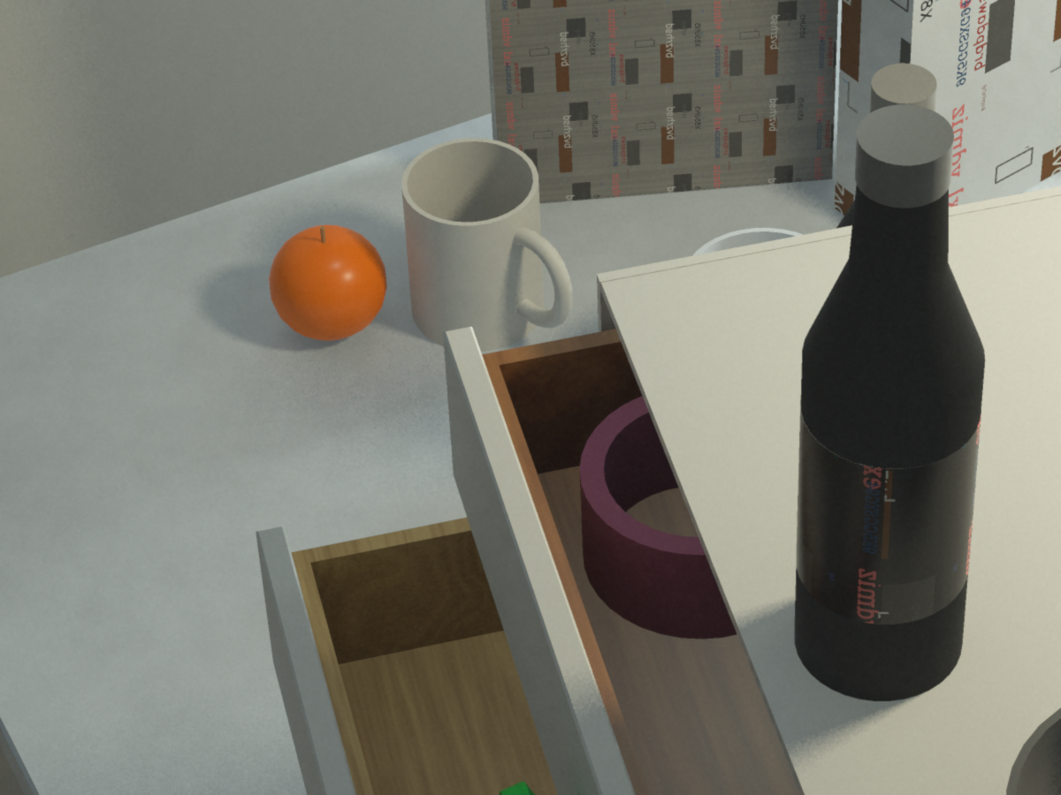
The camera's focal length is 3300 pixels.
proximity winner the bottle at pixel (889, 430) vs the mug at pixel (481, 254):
the bottle
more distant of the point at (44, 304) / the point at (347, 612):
the point at (44, 304)
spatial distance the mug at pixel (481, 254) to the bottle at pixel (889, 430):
2.4 feet
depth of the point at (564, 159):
6.3 feet
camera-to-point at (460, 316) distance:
6.0 feet
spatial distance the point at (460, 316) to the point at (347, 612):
1.5 feet
